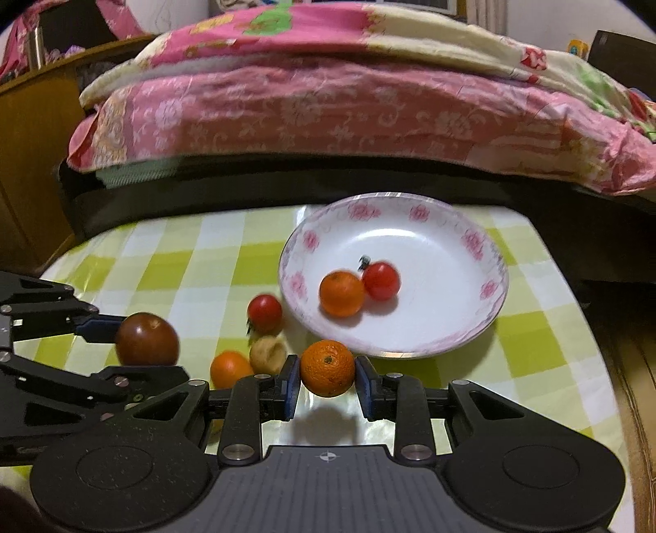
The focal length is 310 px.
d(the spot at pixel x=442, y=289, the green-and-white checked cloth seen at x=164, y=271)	10.9 in
